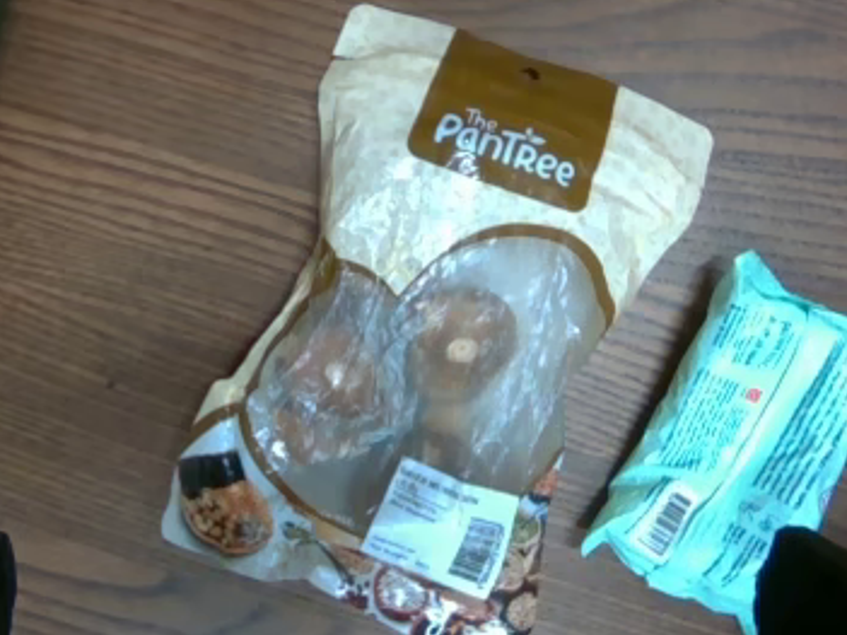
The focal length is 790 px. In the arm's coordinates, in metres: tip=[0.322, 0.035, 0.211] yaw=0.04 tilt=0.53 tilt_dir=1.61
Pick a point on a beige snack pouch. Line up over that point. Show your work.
Beige snack pouch: at (365, 479)
Where the gripper would land: (375, 418)
Gap right in the image ≈ -0.003 m
Gap up in the image ≈ -0.021 m
Image right, in the arm's axes = (cos(yaw), sin(yaw)) = (cos(0.04), sin(0.04)) = (0.999, 0.040)
Image up, in the arm's axes = (-sin(yaw), cos(yaw)) = (-0.040, 0.999)
Move = gap right * image right + gap up * image up = -0.003 * (0.999, 0.040) + (-0.021) * (-0.040, 0.999) = (-0.002, -0.021) m
Goal = tip + move = (0.322, 0.035) + (-0.002, -0.021) = (0.320, 0.014) m
Length of the move = sqrt((-0.002)^2 + (-0.021)^2) = 0.021 m
Lined up before the move (within 0.02 m)? 0.021 >= 0.02, so no
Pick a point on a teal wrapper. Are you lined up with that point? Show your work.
Teal wrapper: at (795, 375)
Where the gripper would land: (375, 418)
Gap right in the image ≈ 0.152 m
Gap up in the image ≈ 0.016 m
Image right, in the arm's axes = (cos(yaw), sin(yaw)) = (cos(0.04), sin(0.04)) = (0.999, 0.040)
Image up, in the arm's axes = (-sin(yaw), cos(yaw)) = (-0.040, 0.999)
Move = gap right * image right + gap up * image up = 0.152 * (0.999, 0.040) + 0.016 * (-0.040, 0.999) = (0.151, 0.022) m
Goal = tip + move = (0.322, 0.035) + (0.151, 0.022) = (0.473, 0.057) m
Length of the move = sqrt(0.151^2 + 0.022^2) = 0.153 m
Lined up (within 0.02 m)? 0.153 >= 0.02, so no
